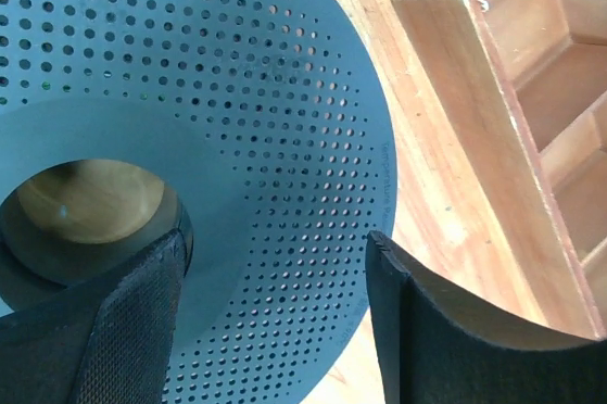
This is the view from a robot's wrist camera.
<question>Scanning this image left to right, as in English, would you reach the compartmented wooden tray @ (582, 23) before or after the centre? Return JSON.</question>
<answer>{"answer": "after"}</answer>
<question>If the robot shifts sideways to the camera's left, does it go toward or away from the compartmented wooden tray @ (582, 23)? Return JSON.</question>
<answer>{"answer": "away from"}</answer>
